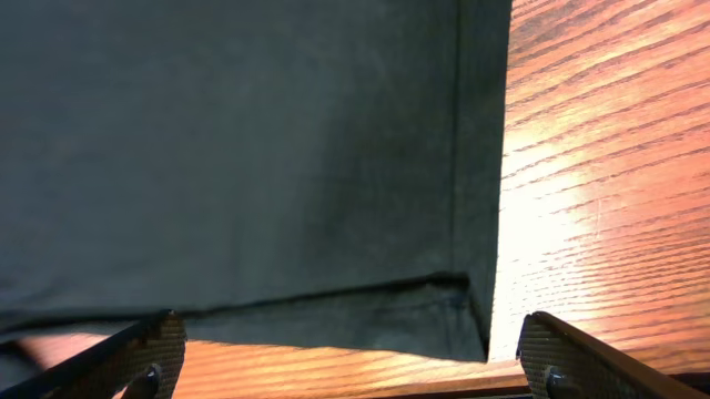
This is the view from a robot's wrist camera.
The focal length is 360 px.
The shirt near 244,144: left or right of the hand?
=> Left
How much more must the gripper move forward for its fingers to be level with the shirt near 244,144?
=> 11 cm
